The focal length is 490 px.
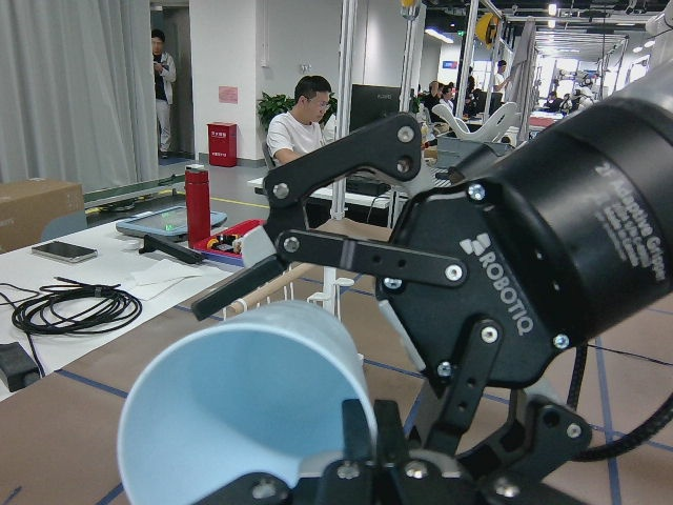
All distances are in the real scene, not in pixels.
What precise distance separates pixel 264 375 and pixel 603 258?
142 mm

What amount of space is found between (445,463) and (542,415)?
7.3 cm

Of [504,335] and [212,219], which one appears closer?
[504,335]

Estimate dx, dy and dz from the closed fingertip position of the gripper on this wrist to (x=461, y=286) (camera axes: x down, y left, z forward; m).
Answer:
(-0.046, -0.031, 0.012)

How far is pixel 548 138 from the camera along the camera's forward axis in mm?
172

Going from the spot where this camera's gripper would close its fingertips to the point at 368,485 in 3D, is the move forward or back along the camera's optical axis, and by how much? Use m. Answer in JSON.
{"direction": "back", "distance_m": 0.052}

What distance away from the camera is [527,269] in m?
0.169

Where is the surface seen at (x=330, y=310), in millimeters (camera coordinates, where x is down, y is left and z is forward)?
(83, 12, 714)

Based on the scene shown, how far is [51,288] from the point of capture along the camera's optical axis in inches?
42.70

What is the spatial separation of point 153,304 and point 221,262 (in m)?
0.257

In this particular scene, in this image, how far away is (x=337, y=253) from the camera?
0.553 feet

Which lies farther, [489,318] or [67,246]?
[67,246]

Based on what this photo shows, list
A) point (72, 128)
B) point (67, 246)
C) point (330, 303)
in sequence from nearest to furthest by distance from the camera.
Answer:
point (330, 303) < point (67, 246) < point (72, 128)

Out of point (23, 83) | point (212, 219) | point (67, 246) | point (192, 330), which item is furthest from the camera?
point (23, 83)

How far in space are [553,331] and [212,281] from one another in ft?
3.539

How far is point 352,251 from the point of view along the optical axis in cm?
16.8

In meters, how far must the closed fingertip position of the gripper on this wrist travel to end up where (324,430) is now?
0.052

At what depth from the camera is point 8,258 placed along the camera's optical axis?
4.053 feet

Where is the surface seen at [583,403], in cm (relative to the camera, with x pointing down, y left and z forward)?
(21.2, -34.8, 69.4)

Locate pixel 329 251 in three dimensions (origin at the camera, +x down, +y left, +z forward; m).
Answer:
(-0.001, 0.003, 0.169)

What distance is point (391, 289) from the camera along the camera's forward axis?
176mm

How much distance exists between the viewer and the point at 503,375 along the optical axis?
0.178 metres

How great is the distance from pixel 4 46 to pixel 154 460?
4062 mm

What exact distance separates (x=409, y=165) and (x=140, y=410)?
0.409 feet

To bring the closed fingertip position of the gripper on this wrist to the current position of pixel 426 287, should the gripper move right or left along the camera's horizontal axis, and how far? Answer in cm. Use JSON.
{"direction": "right", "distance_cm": 1.9}

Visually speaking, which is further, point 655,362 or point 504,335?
point 655,362

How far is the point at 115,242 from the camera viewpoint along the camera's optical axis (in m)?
1.392
